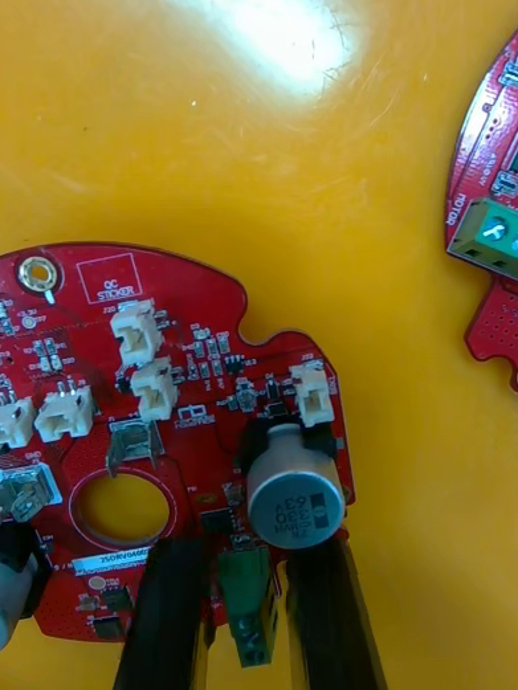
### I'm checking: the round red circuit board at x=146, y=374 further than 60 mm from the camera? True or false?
True

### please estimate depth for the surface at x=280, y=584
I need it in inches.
About 4.6 in

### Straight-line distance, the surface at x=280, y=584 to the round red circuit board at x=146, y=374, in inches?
About 2.4 in

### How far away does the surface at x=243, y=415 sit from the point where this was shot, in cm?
About 9.7 cm

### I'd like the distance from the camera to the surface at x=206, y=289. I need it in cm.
About 8.7 cm

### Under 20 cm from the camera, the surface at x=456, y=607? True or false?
True

